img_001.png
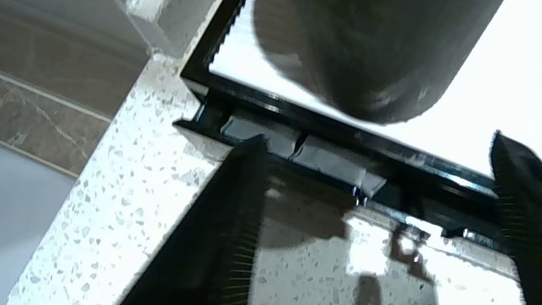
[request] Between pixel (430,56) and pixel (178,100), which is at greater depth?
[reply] pixel (178,100)
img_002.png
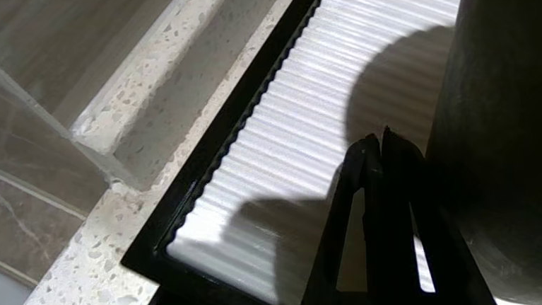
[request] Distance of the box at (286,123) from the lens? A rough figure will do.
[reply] 148mm
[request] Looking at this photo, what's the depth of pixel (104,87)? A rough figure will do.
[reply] 187mm
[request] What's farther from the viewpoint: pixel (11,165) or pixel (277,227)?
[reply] pixel (11,165)
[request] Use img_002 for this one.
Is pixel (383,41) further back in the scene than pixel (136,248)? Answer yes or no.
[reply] yes
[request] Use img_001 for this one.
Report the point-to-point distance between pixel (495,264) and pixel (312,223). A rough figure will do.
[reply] 93mm
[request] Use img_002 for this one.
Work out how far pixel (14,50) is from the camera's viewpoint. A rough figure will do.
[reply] 148mm
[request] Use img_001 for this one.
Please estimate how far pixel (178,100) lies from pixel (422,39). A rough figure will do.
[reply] 177mm
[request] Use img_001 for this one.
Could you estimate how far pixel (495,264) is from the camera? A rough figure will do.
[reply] 200mm
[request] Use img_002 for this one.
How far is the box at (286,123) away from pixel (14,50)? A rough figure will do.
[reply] 82mm
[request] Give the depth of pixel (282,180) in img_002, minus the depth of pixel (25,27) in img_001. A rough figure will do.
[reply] -481mm
